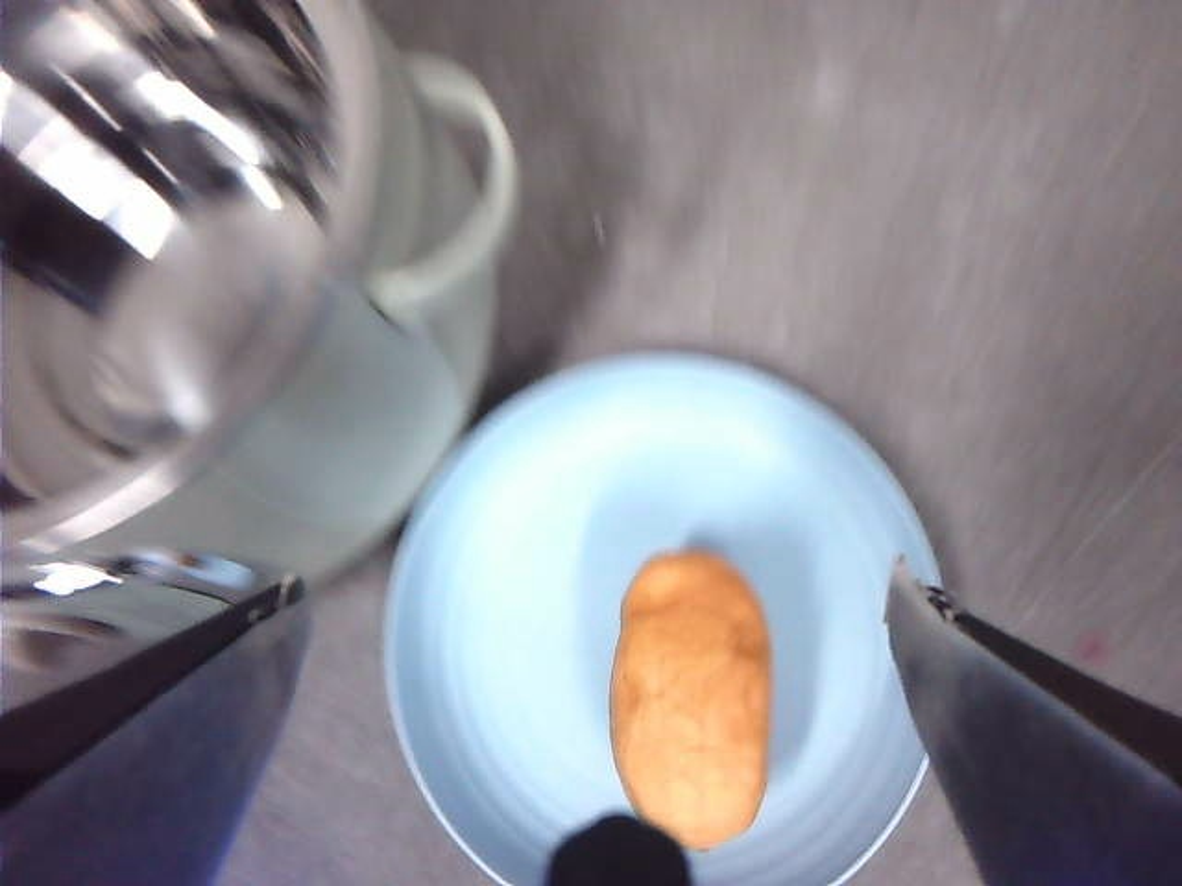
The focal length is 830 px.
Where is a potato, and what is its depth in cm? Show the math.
Location: (691, 674)
Endpoints: (691, 552), (691, 848)
Size in pixels = 848 - 552 = 296 px
Physical size ~ 9.1 cm
Distance = focal length * physical size / size in pixels = 830 * 9.1 / 296 = 25.5 cm
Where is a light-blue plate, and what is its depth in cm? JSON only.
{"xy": [625, 460], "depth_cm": 33.3}
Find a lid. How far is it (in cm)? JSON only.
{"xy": [187, 174], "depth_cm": 36.2}
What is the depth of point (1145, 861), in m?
0.081
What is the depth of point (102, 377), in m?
0.354
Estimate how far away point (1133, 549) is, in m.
0.305
